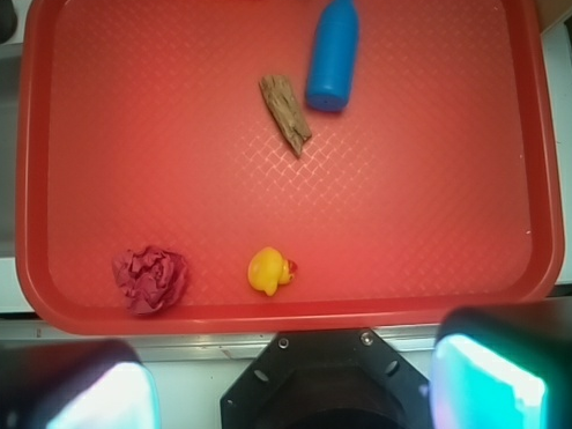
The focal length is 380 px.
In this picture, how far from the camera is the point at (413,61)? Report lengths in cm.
The camera depth at the point at (413,61) is 28.0 cm.
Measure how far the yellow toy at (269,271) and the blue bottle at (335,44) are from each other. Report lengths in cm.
A string stretched from the yellow toy at (269,271) to the blue bottle at (335,44) would measure 15.9 cm.
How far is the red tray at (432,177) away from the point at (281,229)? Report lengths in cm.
In the real scene, the red tray at (432,177) and the point at (281,229) are separated by 11.5 cm, point to point.
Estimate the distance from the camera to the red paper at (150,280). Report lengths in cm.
Judging by eye, the red paper at (150,280) is 23.8 cm from the camera.
